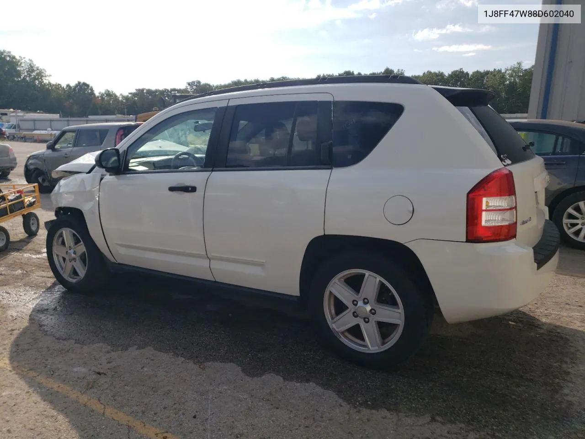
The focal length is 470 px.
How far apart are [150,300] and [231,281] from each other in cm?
130

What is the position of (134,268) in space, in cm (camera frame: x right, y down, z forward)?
(-149, 46, 446)

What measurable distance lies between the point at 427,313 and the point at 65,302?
11.5 ft

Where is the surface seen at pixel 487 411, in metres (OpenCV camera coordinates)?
(1.14, 1.13, 2.77)

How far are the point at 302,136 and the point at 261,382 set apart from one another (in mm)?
1716

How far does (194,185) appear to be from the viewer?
3.78m

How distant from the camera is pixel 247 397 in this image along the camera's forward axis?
9.73 ft

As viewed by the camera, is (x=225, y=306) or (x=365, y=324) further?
(x=225, y=306)

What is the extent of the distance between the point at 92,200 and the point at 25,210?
11.4 feet

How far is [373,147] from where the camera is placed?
3107 millimetres

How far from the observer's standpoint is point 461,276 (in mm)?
2816

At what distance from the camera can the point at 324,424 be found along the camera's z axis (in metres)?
2.69

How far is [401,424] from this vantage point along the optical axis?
2.68m

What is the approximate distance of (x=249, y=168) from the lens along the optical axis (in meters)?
3.59

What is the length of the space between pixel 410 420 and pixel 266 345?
51.6 inches

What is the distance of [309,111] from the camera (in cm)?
340

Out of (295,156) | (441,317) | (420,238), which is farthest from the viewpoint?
(441,317)

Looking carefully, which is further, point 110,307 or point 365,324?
point 110,307

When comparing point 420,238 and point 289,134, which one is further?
point 289,134

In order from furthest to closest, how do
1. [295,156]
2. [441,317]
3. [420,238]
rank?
[441,317] > [295,156] > [420,238]

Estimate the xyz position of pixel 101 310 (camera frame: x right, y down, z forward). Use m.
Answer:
(-1.79, 0.86, 4.44)

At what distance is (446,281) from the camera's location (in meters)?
2.87

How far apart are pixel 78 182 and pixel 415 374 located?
11.7 ft
